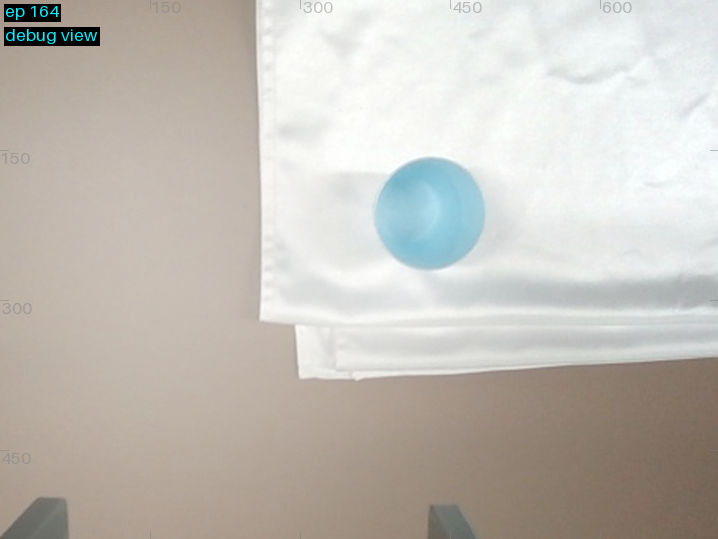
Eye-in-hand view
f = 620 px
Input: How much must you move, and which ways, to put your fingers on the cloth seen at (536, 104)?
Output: 20.5 cm right, then 18.8 cm up, then 33.2 cm forward.
